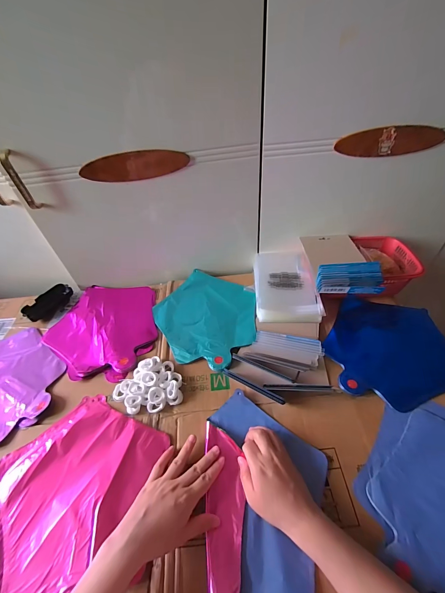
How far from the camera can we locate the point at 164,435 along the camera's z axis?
0.43 m

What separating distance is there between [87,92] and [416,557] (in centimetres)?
91.9

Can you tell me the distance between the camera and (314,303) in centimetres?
55.6

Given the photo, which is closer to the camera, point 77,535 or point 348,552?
point 348,552

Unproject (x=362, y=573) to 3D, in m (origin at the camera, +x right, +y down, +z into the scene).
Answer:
(0.149, 0.294, 0.288)

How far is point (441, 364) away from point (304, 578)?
0.41 m

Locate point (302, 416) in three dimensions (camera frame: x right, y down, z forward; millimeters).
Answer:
(130, 195, 442)

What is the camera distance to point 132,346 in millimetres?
547

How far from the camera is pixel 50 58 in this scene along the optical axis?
0.49 meters

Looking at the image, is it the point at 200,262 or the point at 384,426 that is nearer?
the point at 384,426

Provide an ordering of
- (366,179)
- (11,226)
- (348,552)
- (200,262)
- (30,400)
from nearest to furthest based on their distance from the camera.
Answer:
(348,552)
(30,400)
(366,179)
(200,262)
(11,226)

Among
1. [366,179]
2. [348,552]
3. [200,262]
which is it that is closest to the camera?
[348,552]

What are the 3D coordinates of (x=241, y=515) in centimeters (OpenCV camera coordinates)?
(2.5, 29.1, 36.0)

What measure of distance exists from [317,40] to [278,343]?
607mm

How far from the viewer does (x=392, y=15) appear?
470 mm

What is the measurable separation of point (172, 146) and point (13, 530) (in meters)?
0.81

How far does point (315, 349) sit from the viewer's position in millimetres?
494

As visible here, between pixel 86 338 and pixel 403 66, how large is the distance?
0.81 m

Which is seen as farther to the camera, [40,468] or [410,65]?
[410,65]

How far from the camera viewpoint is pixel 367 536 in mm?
346

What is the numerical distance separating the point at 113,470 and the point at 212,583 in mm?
189

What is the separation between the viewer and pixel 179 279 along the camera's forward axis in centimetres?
71.1

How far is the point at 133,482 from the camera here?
392 millimetres
